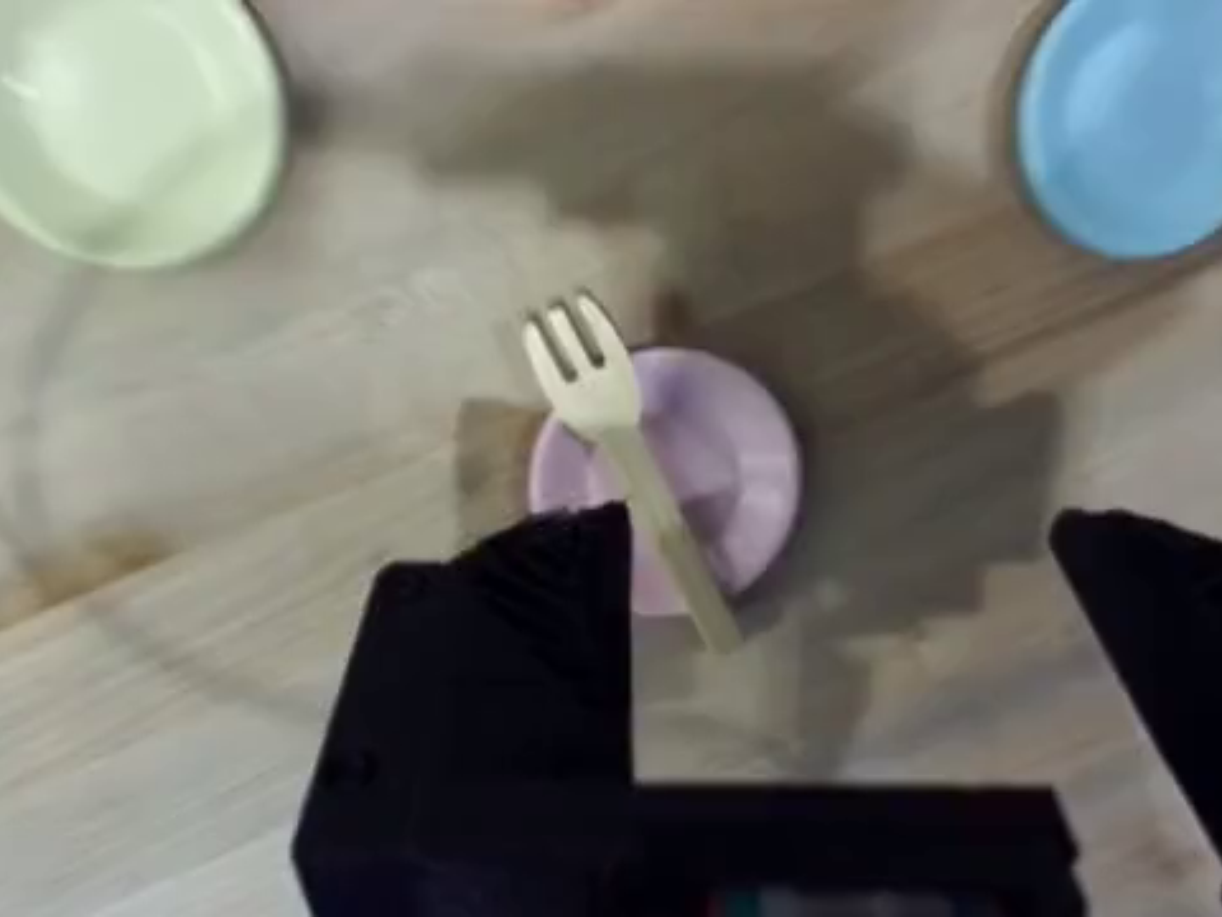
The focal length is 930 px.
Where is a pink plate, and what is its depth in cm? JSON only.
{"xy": [681, 477], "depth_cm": 27.2}
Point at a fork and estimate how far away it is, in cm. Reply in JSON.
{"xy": [625, 457], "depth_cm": 25.8}
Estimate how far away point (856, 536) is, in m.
0.291
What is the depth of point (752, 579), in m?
0.279
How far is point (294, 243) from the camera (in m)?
0.252
